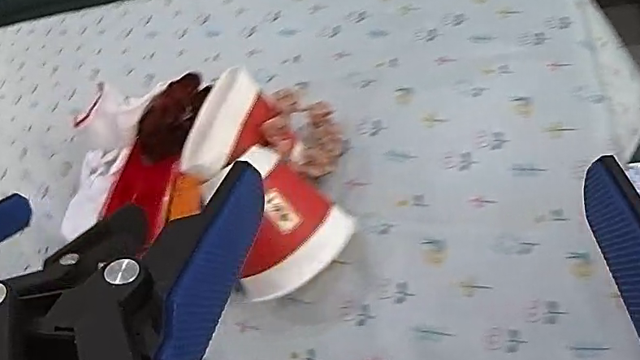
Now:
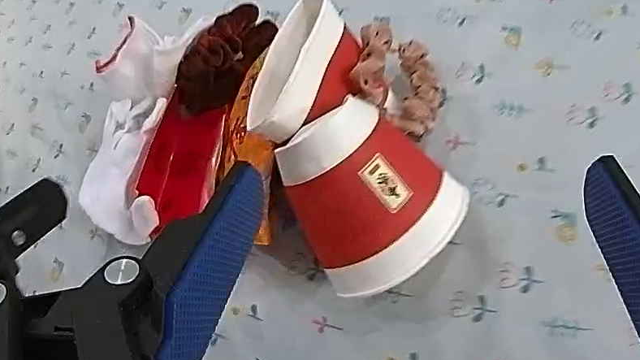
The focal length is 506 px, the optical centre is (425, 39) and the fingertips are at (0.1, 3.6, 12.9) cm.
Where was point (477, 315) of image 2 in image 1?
[360, 320]
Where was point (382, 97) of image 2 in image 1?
[289, 147]
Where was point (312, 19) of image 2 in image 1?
[230, 86]
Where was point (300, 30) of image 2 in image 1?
[222, 95]
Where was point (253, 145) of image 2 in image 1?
[189, 182]
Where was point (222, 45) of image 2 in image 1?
[172, 106]
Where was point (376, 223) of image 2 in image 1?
[270, 242]
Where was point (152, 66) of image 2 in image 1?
[118, 123]
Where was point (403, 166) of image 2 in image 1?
[296, 199]
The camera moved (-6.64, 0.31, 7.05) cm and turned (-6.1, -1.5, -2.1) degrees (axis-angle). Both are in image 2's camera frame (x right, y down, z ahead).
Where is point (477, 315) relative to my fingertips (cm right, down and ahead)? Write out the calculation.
Same point in image 1: (360, 320)
Lens distortion: too large to triangulate
Estimated depth ~ 23.5 cm
Right of the camera ~ 2.7 cm
Down from the camera ~ 14.4 cm
From the fingertips = (right, down, depth) - fingertips = (2.7, 14.4, 23.5) - (0.1, 3.6, 12.9) = (2.6, 10.8, 10.6) cm
Would closing now pinch that exact spot? no
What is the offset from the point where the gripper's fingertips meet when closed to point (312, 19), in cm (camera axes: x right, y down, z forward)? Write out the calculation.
Same point in image 1: (230, 86)
Lens distortion: too large to triangulate
Estimated depth ~ 28.0 cm
Right of the camera = (x - centre x) * depth / focal length = (312 - 425) * 28.0 / 506 = -6.3 cm
Down from the camera = (y - centre y) * depth / focal length = (19 - 39) * 28.0 / 506 = -1.1 cm
From the fingertips = (right, down, depth) - fingertips = (-6.3, -1.1, 28.0) - (0.1, 3.6, 12.9) = (-6.4, -4.7, 15.1) cm
Would closing now pinch that exact spot? no
